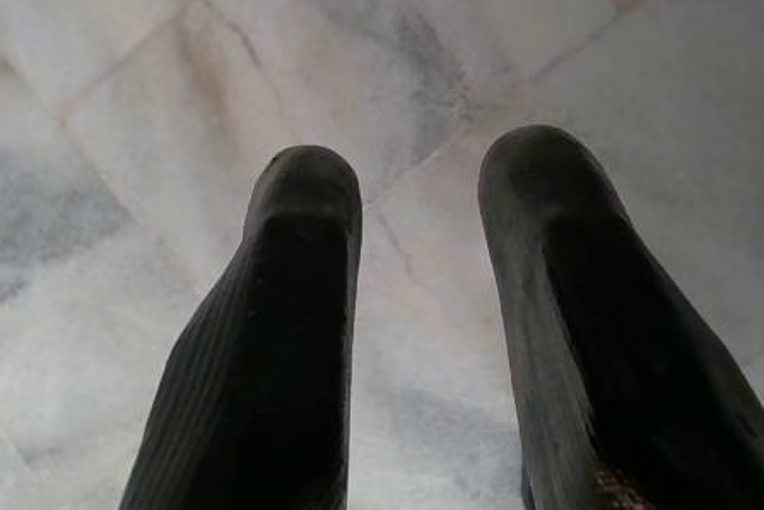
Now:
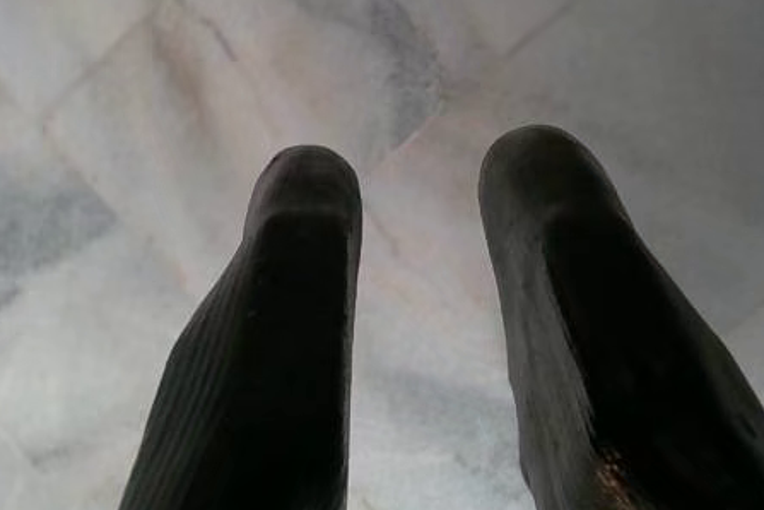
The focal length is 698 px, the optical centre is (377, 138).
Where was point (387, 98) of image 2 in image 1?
[410, 115]
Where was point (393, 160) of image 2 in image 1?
[412, 177]
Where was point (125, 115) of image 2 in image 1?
[146, 114]
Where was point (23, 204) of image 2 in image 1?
[35, 197]
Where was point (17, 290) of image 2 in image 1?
[24, 282]
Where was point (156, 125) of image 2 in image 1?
[176, 127]
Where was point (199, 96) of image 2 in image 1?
[221, 100]
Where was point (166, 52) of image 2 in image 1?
[191, 54]
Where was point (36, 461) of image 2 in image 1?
[29, 458]
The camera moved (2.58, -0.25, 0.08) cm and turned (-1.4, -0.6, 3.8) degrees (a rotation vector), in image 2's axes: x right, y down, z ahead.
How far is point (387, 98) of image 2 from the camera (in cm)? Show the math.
In image 1: (410, 115)
Lens distortion: small
Corrected for the turn = (410, 115) rotated by (1.4, 0.6, -3.8) degrees = (415, 96)
Disparity in x = 415 − 387 = 28 px
Pixels from centre = 415 − 377 = 38 px
Depth = (focal length × move right − pixels from centre × move ahead) / disparity = (698 × 2.58 − 38 × 0.08) / 28 = (1800.84 − 3.04) / 28 = 1797.8 / 28 = 64.2 cm
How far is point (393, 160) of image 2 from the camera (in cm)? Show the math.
In image 1: (412, 177)
Lens distortion: small
Corrected for the turn = (412, 177) rotated by (1.4, 0.6, -3.8) degrees = (421, 157)
Disparity in x = 421 − 393 = 28 px
Pixels from centre = 421 − 377 = 44 px
Depth = (focal length × move right − pixels from centre × move ahead) / disparity = (698 × 2.58 − 44 × 0.08) / 28 = (1800.84 − 3.52) / 28 = 1797.32 / 28 = 64.2 cm
